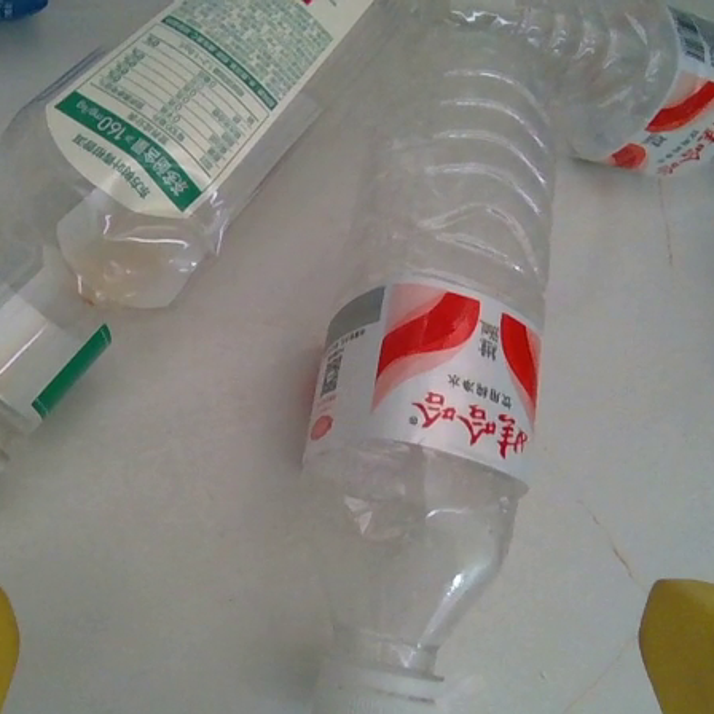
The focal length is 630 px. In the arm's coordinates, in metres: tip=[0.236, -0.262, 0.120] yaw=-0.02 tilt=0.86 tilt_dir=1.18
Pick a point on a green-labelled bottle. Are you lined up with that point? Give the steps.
Green-labelled bottle: pixel (125, 174)
Where the gripper would land, going straight down: (190, 609)
Gap right in the image ≈ -0.034 m
Gap up in the image ≈ 0.097 m
Image right, in the arm's axes = (cos(yaw), sin(yaw)) = (cos(-0.02), sin(-0.02)) = (1.000, -0.020)
Image up, in the arm's axes = (-sin(yaw), cos(yaw)) = (0.020, 1.000)
Move = gap right × image right + gap up × image up = -0.034 × (1.000, -0.020) + 0.097 × (0.020, 1.000) = (-0.032, 0.098) m
New position = tip + move = (0.236, -0.262) + (-0.032, 0.098) = (0.204, -0.164) m
Distance to move = √((-0.032)² + 0.098²) = 0.103 m
Lined up (within 0.02 m)? 0.103 ≥ 0.02, so no
